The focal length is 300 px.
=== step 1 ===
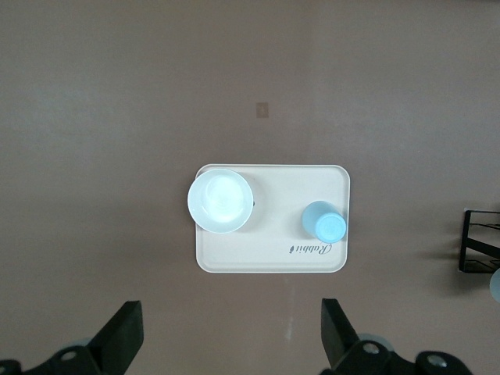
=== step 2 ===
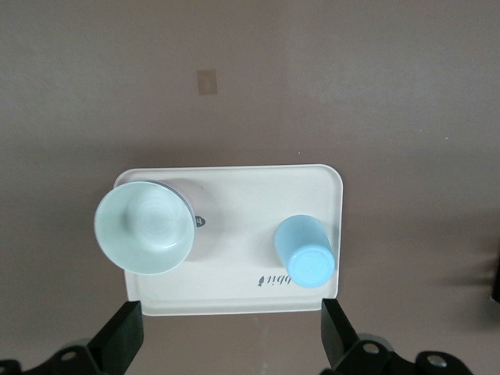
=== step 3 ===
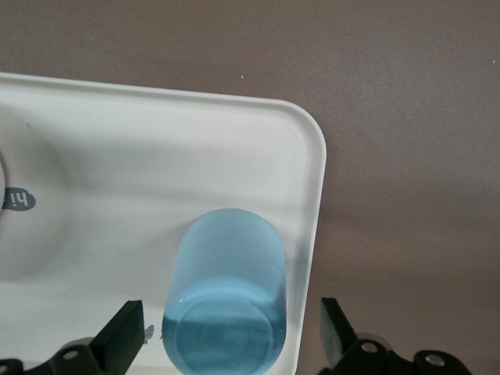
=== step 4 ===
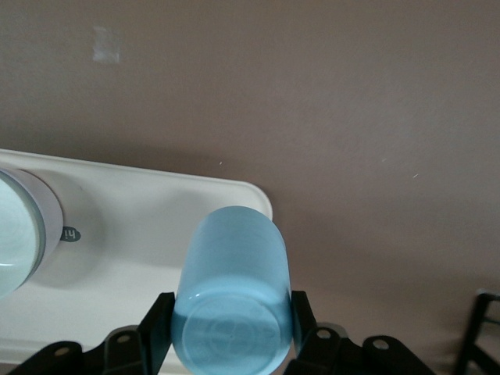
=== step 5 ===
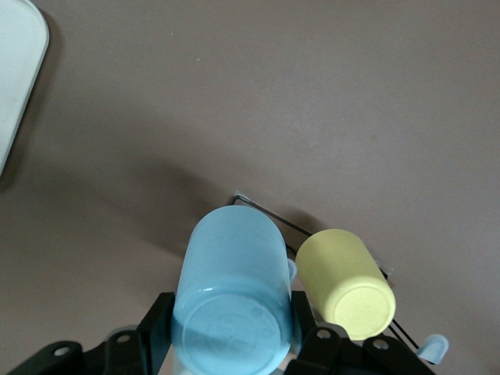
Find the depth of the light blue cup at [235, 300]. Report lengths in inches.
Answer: around 5.1 inches
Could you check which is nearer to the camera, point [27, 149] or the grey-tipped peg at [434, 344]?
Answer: point [27, 149]
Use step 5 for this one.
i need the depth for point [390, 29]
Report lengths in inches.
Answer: around 13.6 inches
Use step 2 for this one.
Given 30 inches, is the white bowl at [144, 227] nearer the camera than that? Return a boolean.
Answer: true
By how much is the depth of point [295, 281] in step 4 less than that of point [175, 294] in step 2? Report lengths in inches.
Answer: 4.8 inches
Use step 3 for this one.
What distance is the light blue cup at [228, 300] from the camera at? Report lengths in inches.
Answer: around 4.8 inches
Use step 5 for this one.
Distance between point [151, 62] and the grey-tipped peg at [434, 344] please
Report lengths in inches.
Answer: around 20.8 inches
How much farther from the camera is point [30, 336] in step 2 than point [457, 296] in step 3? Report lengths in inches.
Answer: 9.0 inches
